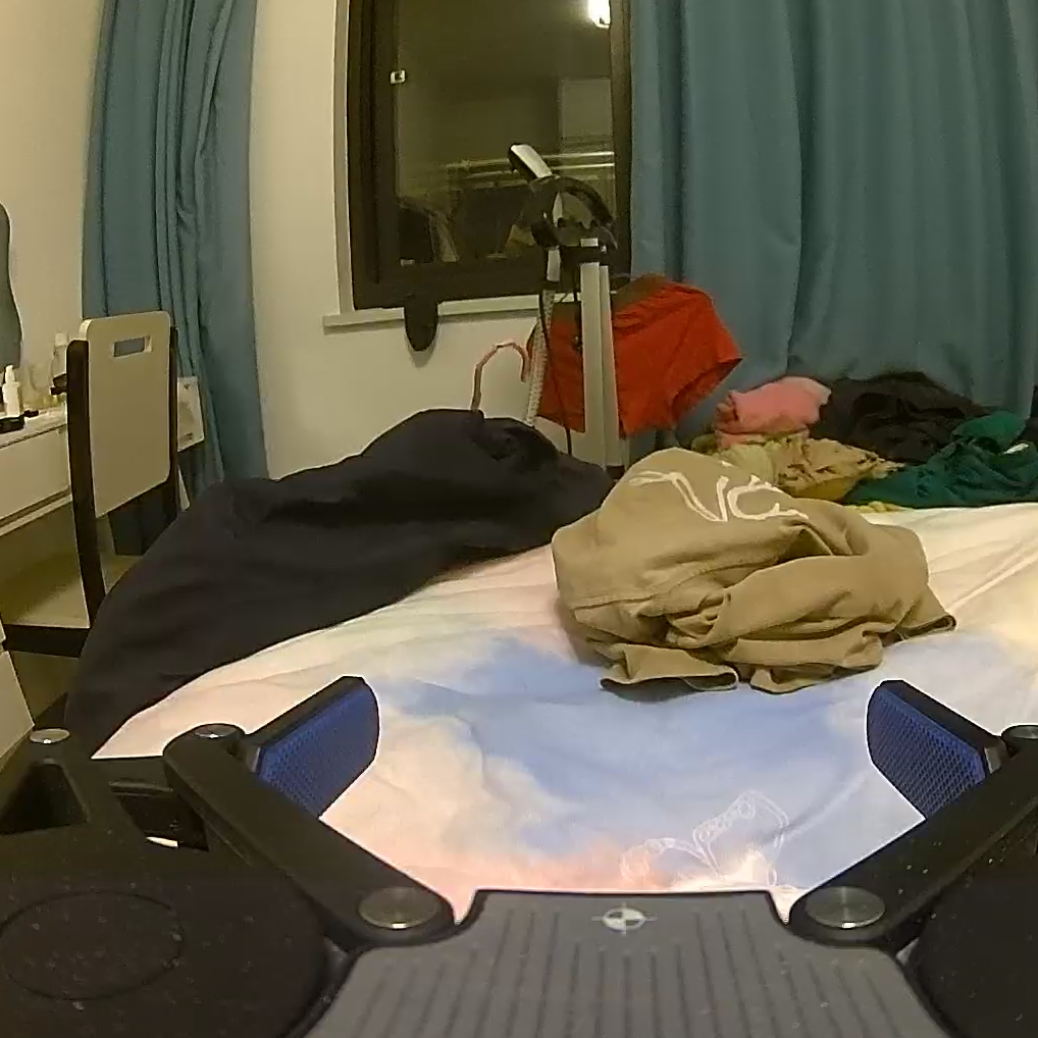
Operator: Okay, and how long is the tan garment near [706, 577]? Reply in plain English.
Robot: Around 26.7 cm, longest side.
Operator: How far into the scene is the red garment near [671, 343], counting from the camera? Reply in plain English.
Robot: The camera is 137.7 cm from the red garment near [671, 343].
Operator: Please tell me the depth of the tan garment near [706, 577] as seen from the camera. Reply in plain English.
Robot: Estimated at 49.5 cm.
